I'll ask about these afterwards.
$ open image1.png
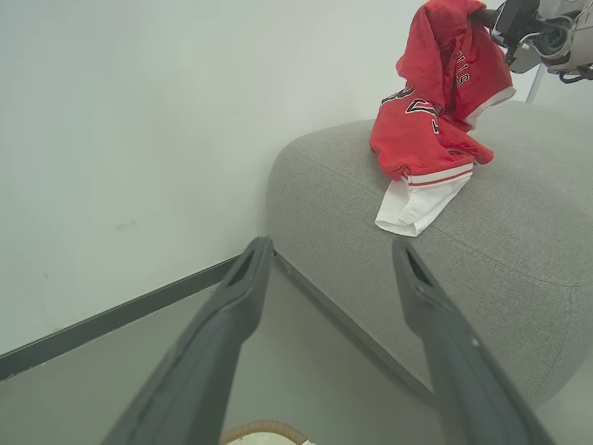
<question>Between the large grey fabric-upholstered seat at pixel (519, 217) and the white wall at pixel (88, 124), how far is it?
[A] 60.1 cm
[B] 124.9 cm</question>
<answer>A</answer>
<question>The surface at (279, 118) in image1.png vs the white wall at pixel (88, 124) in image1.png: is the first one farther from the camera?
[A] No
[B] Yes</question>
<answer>B</answer>
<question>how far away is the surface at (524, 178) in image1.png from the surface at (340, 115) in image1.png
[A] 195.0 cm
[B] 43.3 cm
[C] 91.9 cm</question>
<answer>B</answer>
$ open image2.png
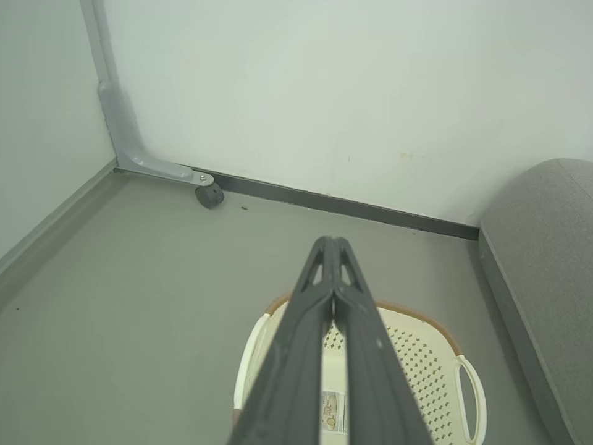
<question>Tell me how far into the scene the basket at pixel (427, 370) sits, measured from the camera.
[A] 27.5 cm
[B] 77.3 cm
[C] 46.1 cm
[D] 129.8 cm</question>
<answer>C</answer>
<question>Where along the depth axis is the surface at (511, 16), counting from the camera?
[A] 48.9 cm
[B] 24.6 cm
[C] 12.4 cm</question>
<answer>A</answer>
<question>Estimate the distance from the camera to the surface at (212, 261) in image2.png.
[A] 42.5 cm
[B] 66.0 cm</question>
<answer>B</answer>
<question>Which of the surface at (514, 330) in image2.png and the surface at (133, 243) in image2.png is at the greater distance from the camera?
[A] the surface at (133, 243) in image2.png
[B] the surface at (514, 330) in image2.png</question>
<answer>A</answer>
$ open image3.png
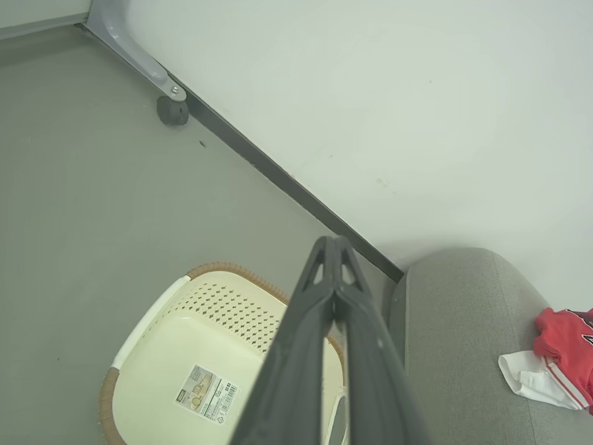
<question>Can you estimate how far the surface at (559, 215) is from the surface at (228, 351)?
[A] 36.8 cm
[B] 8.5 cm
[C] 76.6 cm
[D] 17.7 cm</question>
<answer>C</answer>
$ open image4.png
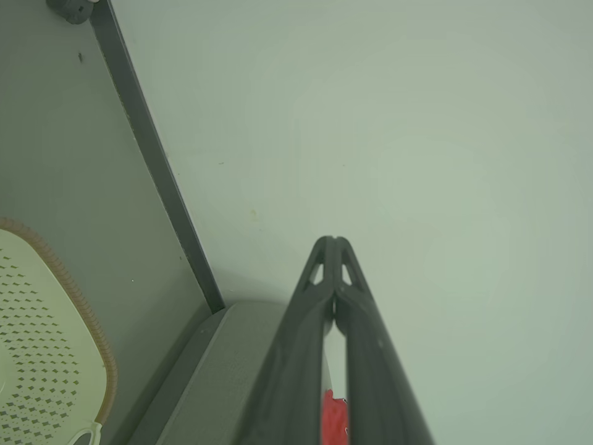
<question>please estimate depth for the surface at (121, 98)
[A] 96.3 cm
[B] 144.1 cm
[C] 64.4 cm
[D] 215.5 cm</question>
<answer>C</answer>
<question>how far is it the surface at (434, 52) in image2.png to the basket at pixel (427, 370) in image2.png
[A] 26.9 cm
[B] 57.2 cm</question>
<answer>B</answer>
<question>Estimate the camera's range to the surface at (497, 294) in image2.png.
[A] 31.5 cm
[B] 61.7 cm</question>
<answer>B</answer>
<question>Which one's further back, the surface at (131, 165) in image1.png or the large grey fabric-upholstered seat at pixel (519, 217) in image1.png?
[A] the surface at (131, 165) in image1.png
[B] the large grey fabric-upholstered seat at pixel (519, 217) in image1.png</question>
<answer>A</answer>
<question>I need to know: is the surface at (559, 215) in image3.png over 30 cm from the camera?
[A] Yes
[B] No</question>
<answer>A</answer>
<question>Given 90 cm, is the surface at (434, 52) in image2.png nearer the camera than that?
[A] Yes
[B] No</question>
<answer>A</answer>
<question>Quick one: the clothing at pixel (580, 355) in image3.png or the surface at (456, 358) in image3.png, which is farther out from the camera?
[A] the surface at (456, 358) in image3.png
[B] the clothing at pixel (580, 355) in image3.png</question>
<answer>A</answer>
